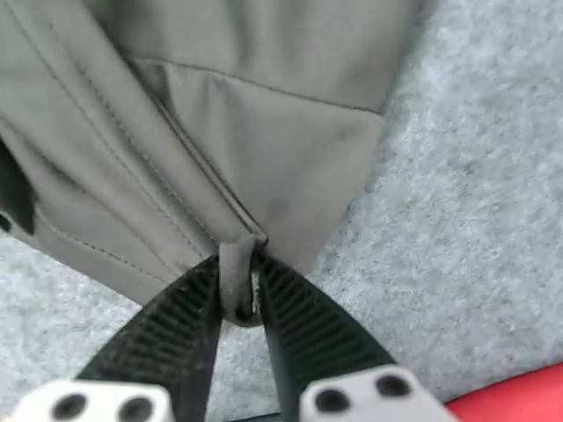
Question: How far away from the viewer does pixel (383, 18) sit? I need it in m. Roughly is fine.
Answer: Approx. 0.13 m

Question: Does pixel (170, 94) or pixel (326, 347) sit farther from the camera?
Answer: Pixel (170, 94)

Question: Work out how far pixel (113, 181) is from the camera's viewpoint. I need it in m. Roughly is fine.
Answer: Approx. 0.14 m

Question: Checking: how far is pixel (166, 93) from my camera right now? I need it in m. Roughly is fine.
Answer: Approx. 0.13 m

